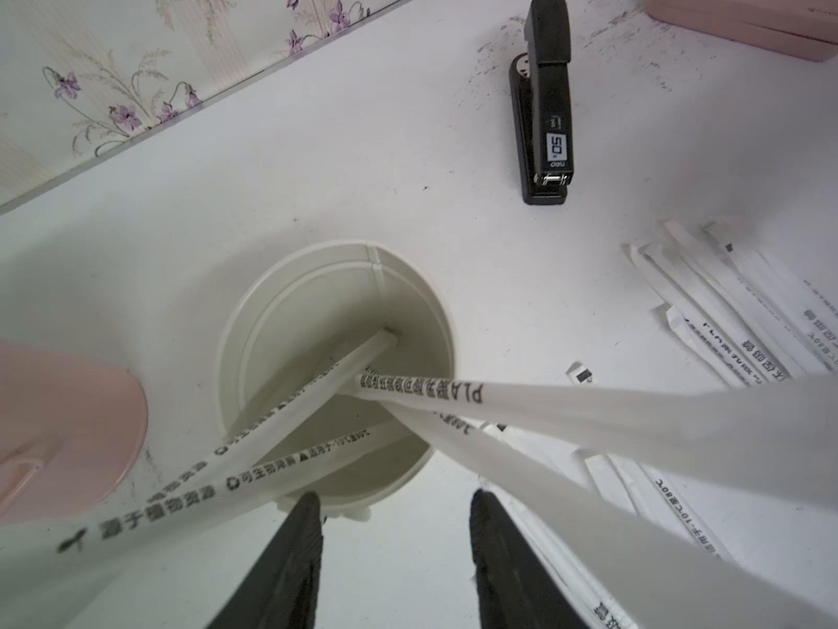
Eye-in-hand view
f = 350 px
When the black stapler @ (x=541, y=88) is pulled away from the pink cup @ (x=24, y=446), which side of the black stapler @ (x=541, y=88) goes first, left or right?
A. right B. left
A. right
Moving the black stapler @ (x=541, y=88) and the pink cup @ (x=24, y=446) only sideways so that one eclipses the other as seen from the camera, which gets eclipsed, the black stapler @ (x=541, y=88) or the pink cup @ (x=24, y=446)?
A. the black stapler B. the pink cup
A. the black stapler
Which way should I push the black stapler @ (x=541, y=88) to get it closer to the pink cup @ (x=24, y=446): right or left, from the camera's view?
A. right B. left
B. left
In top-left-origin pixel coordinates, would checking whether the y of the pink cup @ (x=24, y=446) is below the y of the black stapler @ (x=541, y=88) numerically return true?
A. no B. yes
A. no
